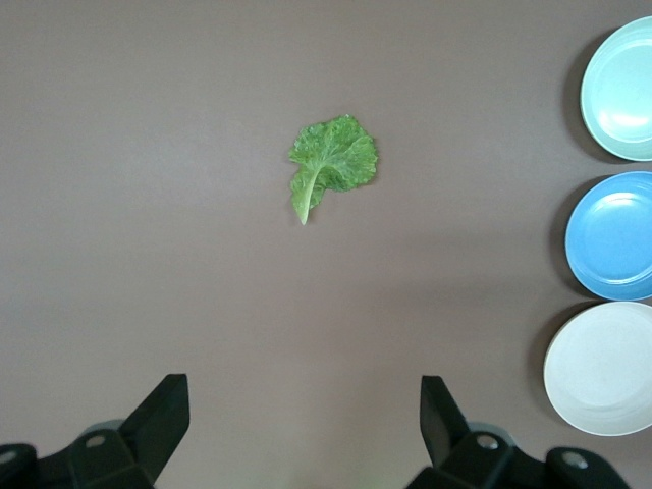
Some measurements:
Point column 53, row 84 has a depth from the camera of 0.599 meters.
A straight line from point column 67, row 63 to point column 501, row 20 would be 0.654 meters long.
As far as I can tell, point column 538, row 91 is 0.589 meters from the camera.
The image puts point column 67, row 63 at a depth of 0.594 meters.
The camera depth at point column 43, row 374 is 0.664 meters.
Checking point column 203, row 394 against point column 501, row 20, the farther from the camera turns out to be point column 203, row 394.
Point column 604, row 170 appears at a camera distance of 0.603 meters.
